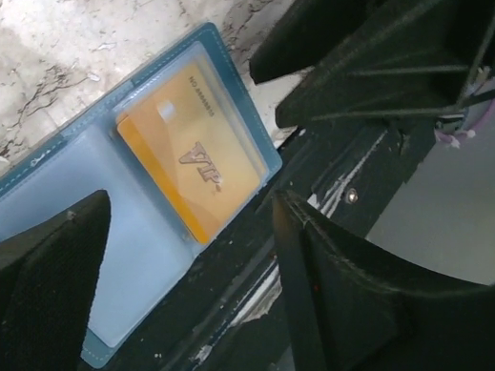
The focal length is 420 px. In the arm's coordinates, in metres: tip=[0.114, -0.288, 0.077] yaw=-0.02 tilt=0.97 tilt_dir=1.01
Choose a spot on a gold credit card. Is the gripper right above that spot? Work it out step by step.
Gold credit card: at (175, 128)
Spot straight below the gripper: (118, 177)
Error right in the picture ≈ 0.031 m
Error up in the picture ≈ 0.023 m
Picture right, in the arm's axes = (cos(yaw), sin(yaw)) = (cos(-0.02), sin(-0.02)) = (1.000, -0.020)
Picture up, in the arm's axes = (-sin(yaw), cos(yaw)) = (0.020, 1.000)
Move = error right × picture right + error up × picture up = 0.031 × (1.000, -0.020) + 0.023 × (0.020, 1.000) = (0.031, 0.022) m
New position = tip + move = (0.114, -0.288) + (0.031, 0.022) = (0.145, -0.266) m
Length of the move = √(0.031² + 0.022²) = 0.038 m
Lined up (within 0.02 m)? 0.038 ≥ 0.02, so no
